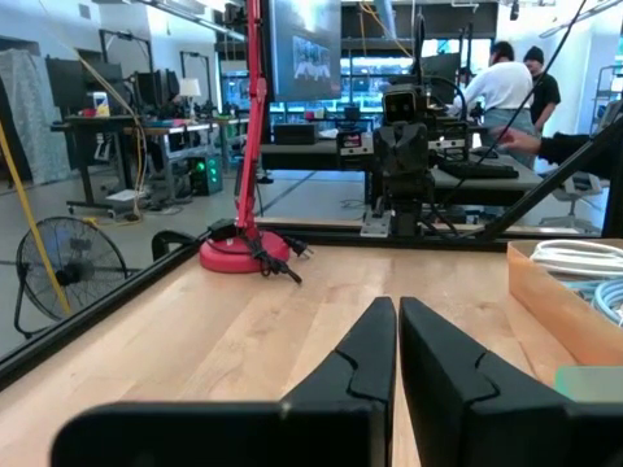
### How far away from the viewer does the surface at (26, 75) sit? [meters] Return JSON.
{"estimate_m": 4.455}

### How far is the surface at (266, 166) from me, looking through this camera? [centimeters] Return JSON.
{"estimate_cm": 117.7}

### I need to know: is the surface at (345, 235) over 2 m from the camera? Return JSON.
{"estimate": false}

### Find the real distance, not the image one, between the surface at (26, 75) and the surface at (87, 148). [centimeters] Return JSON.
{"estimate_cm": 91.3}

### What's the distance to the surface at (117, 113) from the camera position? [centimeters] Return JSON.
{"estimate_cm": 445.0}

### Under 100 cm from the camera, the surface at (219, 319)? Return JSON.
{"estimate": true}

